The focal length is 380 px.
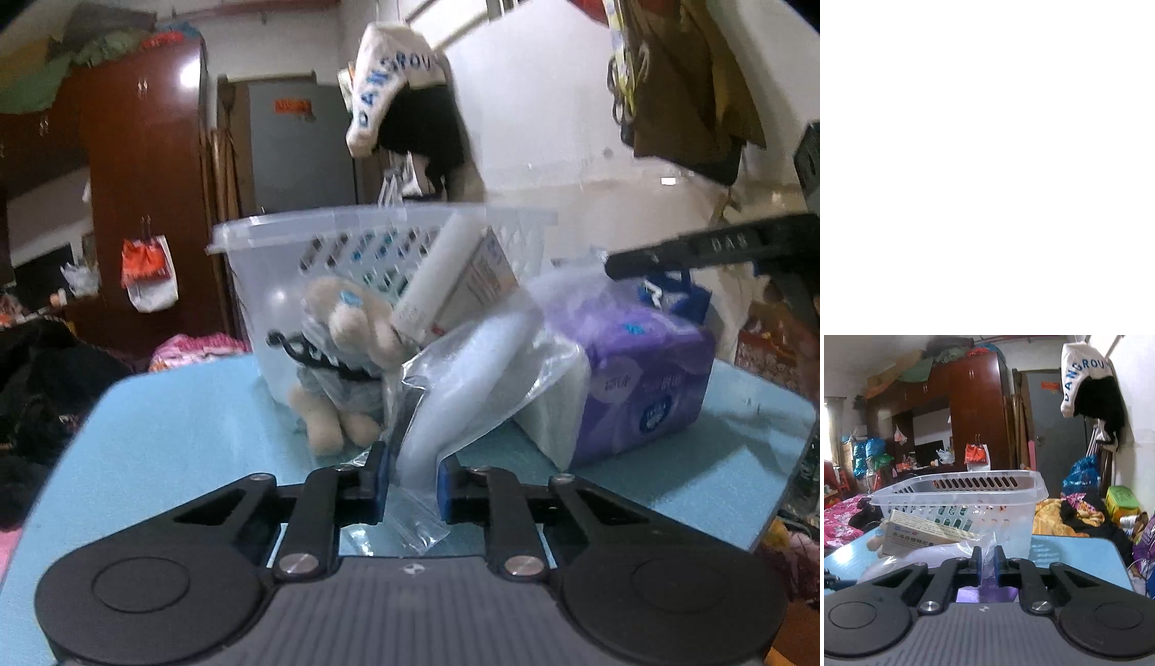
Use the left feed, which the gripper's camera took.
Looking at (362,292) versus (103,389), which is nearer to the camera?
(362,292)

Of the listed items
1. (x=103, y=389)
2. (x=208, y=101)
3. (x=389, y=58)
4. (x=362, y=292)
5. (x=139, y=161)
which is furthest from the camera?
(x=208, y=101)

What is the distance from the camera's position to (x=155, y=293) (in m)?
1.87

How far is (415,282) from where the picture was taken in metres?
0.19

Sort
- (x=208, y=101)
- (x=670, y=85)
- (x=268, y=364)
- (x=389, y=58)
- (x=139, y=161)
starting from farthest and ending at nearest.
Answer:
(x=208, y=101) → (x=139, y=161) → (x=389, y=58) → (x=670, y=85) → (x=268, y=364)

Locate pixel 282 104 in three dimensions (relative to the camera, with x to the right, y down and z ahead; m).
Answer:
(-0.877, -1.804, 2.111)

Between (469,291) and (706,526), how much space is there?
17.1 centimetres

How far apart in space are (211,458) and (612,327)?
0.777 feet

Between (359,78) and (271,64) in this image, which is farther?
(271,64)

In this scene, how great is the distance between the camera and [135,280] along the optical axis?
5.865 ft

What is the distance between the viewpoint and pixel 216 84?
1981 mm

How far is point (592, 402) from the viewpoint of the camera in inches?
6.45

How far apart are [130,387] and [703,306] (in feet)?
3.20

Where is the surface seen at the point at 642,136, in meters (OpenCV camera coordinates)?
(0.414, -0.401, 0.488)

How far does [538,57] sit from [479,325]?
3.946ft

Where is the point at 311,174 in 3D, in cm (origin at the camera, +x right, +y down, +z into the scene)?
(-68.2, -133.7, 239.0)

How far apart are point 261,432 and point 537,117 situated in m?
1.20

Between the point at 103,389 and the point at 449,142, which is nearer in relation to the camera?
the point at 103,389

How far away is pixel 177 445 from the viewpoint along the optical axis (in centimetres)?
21.5

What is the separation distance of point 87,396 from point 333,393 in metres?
1.08

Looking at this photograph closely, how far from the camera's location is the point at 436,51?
4.124 ft

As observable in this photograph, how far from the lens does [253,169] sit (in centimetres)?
219.5

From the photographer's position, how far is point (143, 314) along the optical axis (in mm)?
1910
